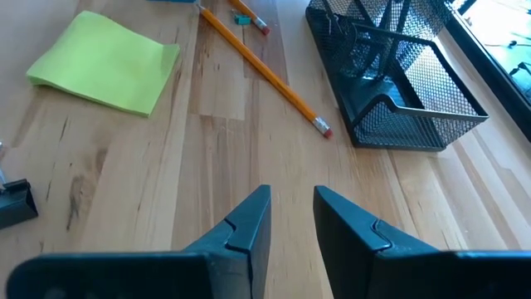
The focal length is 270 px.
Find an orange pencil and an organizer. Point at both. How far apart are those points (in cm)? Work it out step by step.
Orange pencil: pixel (292, 96), depth ~ 23.4 cm
Organizer: pixel (386, 82), depth ~ 29.7 cm
Gap in the image plane ~ 11.2 cm
Depth gap = 29.7 - 23.4 = 6.3 cm
Total distance = sqrt(gap in the image plane**2 + depth gap**2) = sqrt(11.2**2 + 6.3**2) = 12.9 cm
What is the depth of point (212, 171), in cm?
17.8
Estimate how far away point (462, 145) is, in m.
0.283
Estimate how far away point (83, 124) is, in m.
0.168
